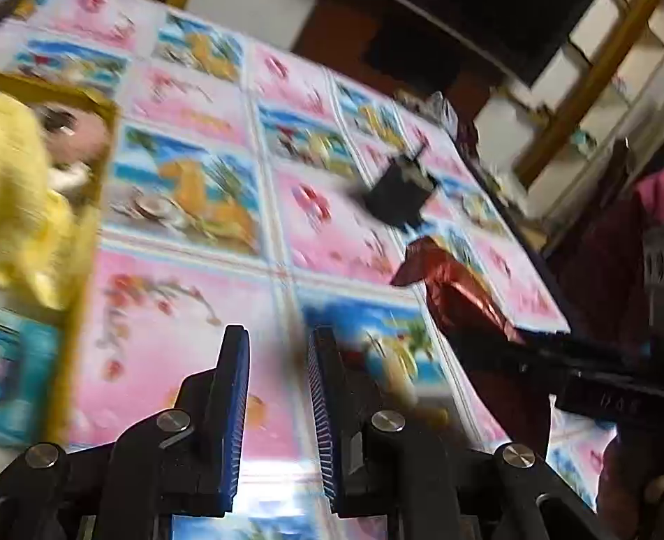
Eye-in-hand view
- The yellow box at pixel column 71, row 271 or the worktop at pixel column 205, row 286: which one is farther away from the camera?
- The worktop is further.
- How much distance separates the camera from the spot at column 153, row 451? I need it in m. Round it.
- It's 0.07 m away.
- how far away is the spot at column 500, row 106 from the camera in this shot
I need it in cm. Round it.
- Around 211 cm.
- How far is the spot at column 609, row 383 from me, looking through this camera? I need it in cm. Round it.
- That's 16 cm.
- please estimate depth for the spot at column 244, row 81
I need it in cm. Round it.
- About 51 cm from the camera.
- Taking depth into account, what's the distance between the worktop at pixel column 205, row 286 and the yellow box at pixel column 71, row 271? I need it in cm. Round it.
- About 11 cm apart.
